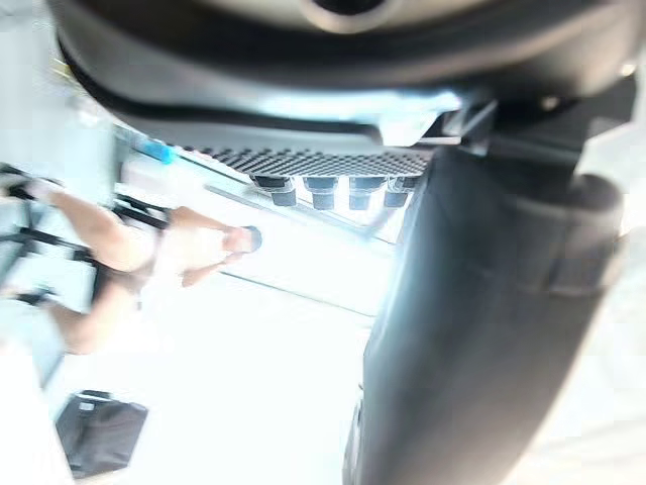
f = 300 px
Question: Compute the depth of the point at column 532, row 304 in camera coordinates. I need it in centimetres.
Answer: About 4.8 centimetres.

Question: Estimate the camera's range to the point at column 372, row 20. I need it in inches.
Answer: Estimated at 1.5 inches.

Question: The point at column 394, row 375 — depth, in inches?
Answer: Depth: 2.5 inches.

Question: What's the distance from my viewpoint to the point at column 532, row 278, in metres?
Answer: Close to 0.047 metres.

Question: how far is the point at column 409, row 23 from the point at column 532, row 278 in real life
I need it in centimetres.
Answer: My estimate is 4.0 centimetres.

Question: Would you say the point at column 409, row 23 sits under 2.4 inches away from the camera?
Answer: yes

